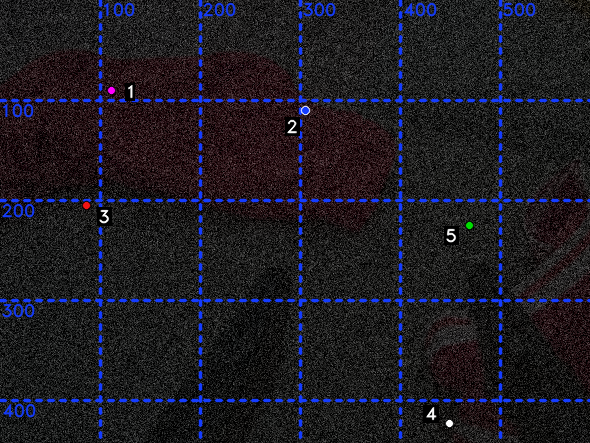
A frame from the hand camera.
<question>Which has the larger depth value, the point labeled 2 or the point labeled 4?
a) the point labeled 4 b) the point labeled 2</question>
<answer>b</answer>
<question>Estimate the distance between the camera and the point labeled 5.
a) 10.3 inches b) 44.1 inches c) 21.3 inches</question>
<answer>a</answer>
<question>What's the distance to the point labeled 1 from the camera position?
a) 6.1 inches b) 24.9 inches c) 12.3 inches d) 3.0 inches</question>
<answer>c</answer>
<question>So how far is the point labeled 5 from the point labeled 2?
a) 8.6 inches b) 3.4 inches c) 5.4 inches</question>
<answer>c</answer>
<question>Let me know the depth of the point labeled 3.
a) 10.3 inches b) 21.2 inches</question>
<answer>a</answer>
